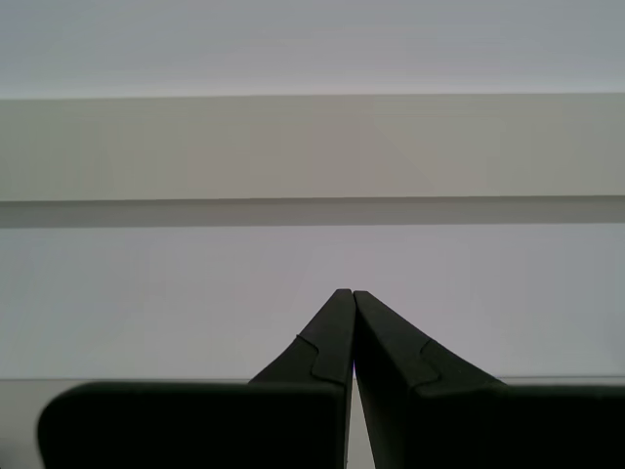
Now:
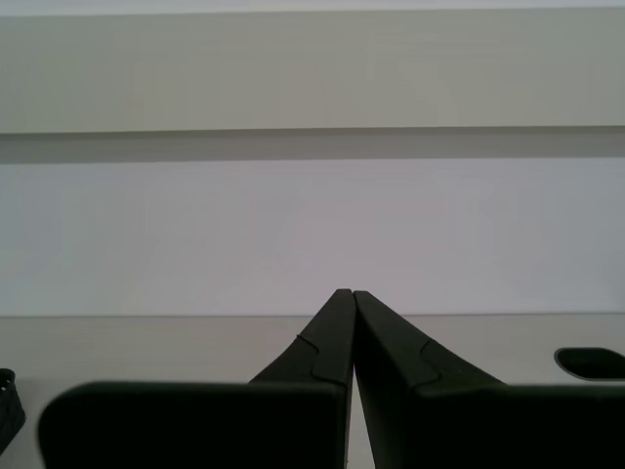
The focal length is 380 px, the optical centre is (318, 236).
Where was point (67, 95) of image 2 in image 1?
[71, 167]
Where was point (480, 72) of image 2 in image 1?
[477, 147]
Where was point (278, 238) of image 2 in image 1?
[278, 301]
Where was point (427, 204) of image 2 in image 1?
[426, 268]
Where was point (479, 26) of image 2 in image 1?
[475, 105]
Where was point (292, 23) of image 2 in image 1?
[292, 102]
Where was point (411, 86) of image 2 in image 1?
[410, 159]
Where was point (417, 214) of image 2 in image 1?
[417, 278]
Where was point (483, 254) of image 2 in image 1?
[484, 316]
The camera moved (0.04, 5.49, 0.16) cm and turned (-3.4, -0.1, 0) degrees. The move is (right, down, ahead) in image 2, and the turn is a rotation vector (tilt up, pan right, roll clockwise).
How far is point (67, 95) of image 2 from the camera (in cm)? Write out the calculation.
Same point in image 1: (71, 167)
Lens distortion: small
Without the rotation = (71, 167) rotated by (3.4, 0.1, 0) degrees = (69, 144)
Disparity in y = 144 − 95 = 49 px
Pixels from centre = 144 − 236 = -92 px
Depth = (focal length × move down − pixels from centre × move ahead) ÷ disparity = (380 × 5.49 − (-92) × 0.16) ÷ 49 = (2086.2 − (-14.72)) ÷ 49 = 2100.92 ÷ 49 = 42.9 cm
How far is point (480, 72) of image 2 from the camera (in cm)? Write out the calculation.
Same point in image 1: (477, 147)
Lens distortion: small
Without the rotation = (477, 147) rotated by (3.4, 0.1, 0) degrees = (480, 123)
Disparity in y = 123 − 72 = 51 px
Pixels from centre = 123 − 236 = -113 px
Depth = (focal length × move down − pixels from centre × move ahead) ÷ disparity = (380 × 5.49 − (-113) × 0.16) ÷ 51 = (2086.2 − (-18.08)) ÷ 51 = 2104.28 ÷ 51 = 41.3 cm
